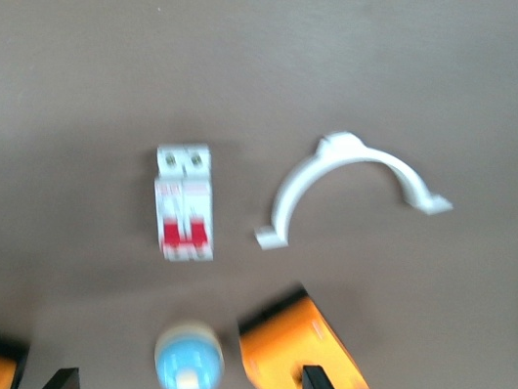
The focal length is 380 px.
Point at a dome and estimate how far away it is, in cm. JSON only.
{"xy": [189, 363], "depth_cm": 32.5}
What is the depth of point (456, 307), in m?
0.354
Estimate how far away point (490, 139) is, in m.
0.299
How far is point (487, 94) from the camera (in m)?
0.287
